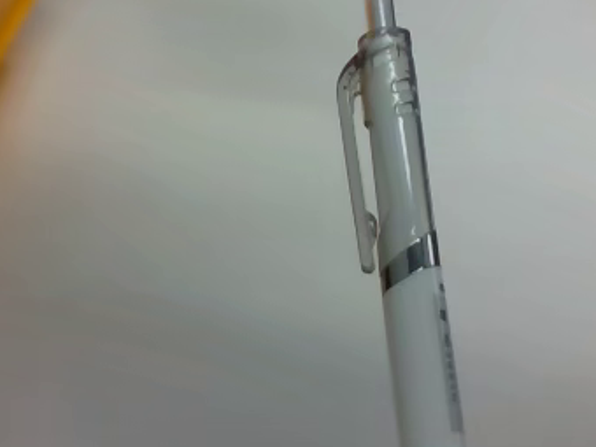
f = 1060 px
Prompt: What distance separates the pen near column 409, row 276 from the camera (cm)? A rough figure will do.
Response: Roughly 22 centimetres.

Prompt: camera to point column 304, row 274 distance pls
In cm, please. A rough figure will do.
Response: Roughly 37 centimetres.

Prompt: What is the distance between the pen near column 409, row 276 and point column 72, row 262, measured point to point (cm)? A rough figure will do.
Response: Roughly 17 centimetres.

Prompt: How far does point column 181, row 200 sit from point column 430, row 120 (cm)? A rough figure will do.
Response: Roughly 12 centimetres.

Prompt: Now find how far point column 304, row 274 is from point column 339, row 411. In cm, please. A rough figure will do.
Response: Roughly 6 centimetres.

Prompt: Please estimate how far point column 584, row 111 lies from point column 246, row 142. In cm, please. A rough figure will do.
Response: Roughly 15 centimetres.

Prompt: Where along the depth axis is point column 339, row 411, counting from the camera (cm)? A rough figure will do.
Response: Roughly 33 centimetres.

